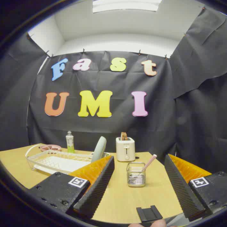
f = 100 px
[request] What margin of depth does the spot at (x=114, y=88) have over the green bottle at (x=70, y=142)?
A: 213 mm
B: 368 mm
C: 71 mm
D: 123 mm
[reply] B: 368 mm
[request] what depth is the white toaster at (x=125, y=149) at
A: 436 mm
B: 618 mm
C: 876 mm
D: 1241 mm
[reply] B: 618 mm
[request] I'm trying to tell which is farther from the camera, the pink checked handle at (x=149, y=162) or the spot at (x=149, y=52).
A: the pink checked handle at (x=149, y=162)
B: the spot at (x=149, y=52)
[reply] B: the spot at (x=149, y=52)
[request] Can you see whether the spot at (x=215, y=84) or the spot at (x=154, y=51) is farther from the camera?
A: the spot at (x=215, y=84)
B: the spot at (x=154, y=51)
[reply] B: the spot at (x=154, y=51)
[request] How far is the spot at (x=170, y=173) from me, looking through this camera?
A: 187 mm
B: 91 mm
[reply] B: 91 mm
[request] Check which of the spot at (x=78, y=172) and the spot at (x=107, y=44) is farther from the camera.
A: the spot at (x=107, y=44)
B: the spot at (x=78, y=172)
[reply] A: the spot at (x=107, y=44)
